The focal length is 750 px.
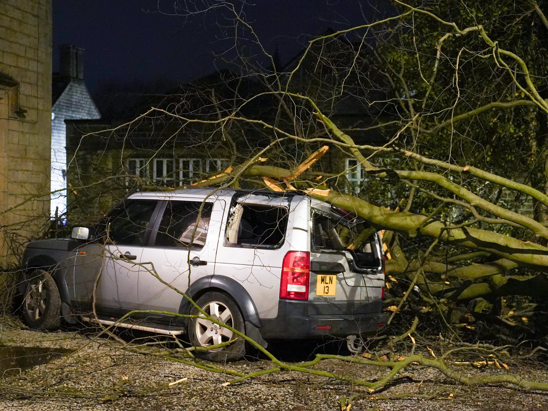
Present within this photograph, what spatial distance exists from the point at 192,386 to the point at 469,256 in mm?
3901

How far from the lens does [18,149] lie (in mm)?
12396

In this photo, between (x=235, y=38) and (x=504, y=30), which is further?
(x=504, y=30)

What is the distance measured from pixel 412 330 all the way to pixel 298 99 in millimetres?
8700

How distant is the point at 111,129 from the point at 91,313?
244 cm

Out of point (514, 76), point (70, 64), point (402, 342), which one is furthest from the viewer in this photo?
point (70, 64)

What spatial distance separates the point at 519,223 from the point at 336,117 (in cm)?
1385

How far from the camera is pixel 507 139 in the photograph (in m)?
11.1

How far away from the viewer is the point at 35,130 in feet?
42.1

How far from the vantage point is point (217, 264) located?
26.9 ft

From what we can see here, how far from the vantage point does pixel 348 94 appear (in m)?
9.69

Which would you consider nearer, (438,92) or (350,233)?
(350,233)

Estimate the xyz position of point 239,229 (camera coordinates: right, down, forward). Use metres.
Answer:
(-0.38, 0.26, 8.26)

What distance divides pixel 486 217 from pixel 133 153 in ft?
56.7

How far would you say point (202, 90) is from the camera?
1114 cm

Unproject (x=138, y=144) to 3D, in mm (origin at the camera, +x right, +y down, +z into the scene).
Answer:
(-4233, -1900, 23591)

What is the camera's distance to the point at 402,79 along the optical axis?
995 centimetres

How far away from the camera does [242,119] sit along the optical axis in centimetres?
802

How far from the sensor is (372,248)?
896 centimetres

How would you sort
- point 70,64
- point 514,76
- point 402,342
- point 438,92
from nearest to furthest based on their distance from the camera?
point 514,76 → point 402,342 → point 438,92 → point 70,64

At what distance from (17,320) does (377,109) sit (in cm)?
568

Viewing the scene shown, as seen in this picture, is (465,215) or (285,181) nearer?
(285,181)

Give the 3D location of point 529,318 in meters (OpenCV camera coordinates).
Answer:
(3.43, 1.53, 10.08)
